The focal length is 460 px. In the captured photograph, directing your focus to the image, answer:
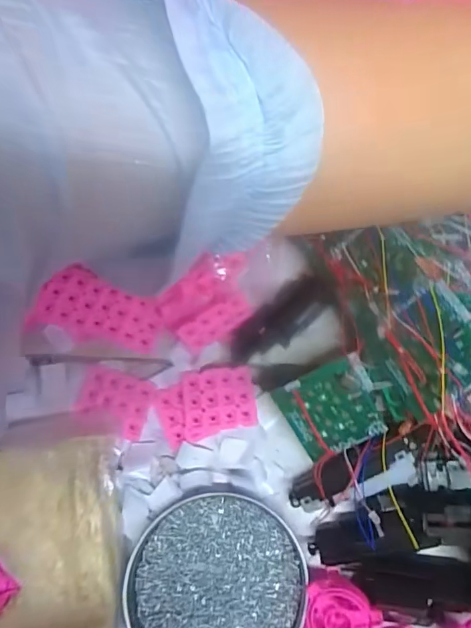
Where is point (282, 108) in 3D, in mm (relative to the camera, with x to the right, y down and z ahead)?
(16, -65, 145)

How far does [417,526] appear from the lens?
1.006 ft

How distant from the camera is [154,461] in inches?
15.02

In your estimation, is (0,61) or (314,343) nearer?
(0,61)

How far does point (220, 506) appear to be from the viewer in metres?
0.374

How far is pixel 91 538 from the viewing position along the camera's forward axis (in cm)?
36.6

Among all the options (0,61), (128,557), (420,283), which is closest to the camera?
(0,61)

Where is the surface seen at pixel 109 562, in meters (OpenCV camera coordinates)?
(-0.095, 0.191, 0.359)

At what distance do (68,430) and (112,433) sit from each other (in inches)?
1.40

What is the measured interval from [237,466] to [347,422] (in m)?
0.101

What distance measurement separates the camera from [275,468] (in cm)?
38.2

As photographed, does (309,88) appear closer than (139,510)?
Yes

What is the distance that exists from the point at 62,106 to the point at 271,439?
31.4 cm

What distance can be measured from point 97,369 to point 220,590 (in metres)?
0.206

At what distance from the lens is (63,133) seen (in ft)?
0.437

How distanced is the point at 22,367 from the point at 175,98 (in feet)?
1.094

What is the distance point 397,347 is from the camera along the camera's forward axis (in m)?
0.324

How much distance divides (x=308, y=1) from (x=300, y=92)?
0.050 meters

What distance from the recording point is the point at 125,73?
0.442ft

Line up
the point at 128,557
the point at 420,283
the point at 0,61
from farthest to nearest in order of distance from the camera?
the point at 128,557, the point at 420,283, the point at 0,61

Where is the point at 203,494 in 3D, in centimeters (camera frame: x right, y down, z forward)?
(-2.4, 14.7, 37.3)

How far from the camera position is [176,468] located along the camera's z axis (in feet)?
1.246

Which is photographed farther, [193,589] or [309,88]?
[193,589]
